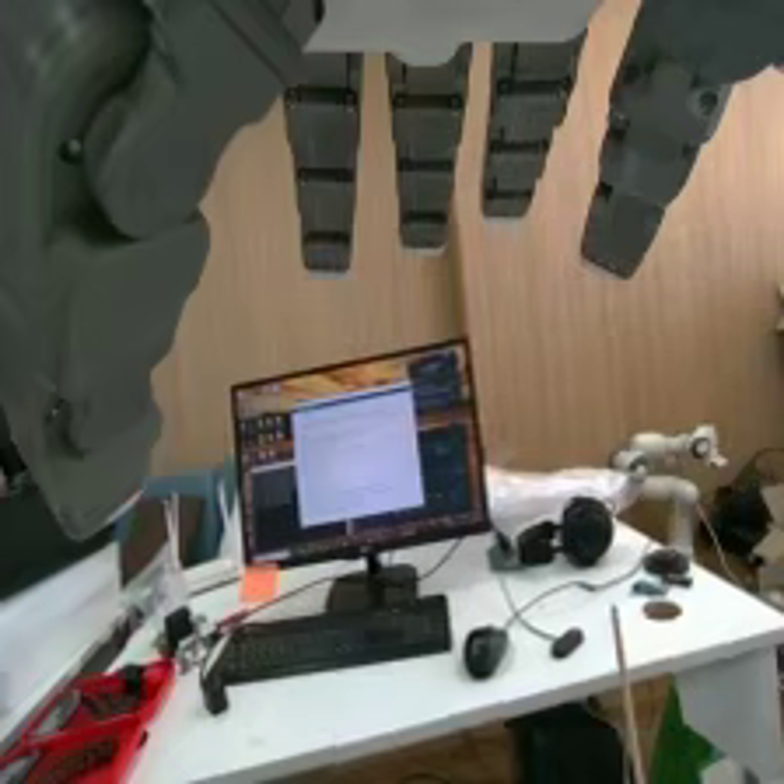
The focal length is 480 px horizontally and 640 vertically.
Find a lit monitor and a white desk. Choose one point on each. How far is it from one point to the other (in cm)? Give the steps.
Lit monitor: at (358, 453), depth ~ 103.8 cm
White desk: at (316, 726), depth ~ 69.7 cm
Gap in the image plane ~ 27.0 cm
Depth gap = 103.8 - 69.7 = 34.1 cm
Straight-line distance = sqrt(gap in the image plane**2 + depth gap**2) = sqrt(27.0**2 + 34.1**2) = 43.5 cm
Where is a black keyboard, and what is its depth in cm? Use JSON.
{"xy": [334, 642], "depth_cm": 86.7}
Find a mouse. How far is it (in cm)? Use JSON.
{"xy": [484, 652], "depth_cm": 73.7}
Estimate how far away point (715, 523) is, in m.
2.77
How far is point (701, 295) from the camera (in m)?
2.77
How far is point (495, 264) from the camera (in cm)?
254.9
